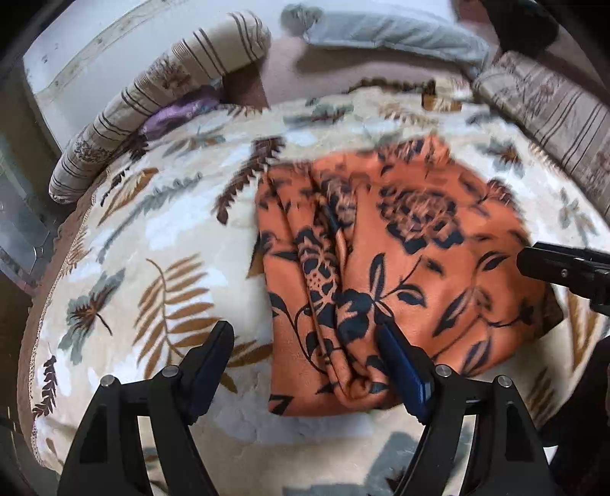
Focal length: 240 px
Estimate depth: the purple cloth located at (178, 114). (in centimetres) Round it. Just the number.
39
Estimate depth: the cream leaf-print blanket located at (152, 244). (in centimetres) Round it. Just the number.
25
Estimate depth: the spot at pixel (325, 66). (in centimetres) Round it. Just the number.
42
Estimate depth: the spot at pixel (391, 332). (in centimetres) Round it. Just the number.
9
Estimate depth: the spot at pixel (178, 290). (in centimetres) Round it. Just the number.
21
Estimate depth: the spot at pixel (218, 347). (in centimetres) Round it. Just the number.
9
